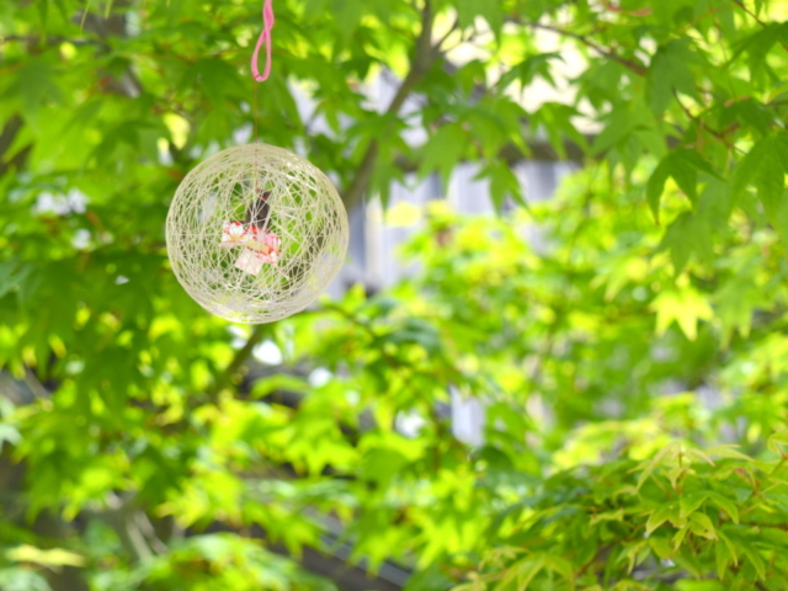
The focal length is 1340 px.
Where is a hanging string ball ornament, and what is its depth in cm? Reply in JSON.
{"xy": [256, 233], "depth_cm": 72.8}
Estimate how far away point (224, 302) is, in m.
0.740
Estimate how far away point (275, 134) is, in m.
0.954
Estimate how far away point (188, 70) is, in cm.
87.1
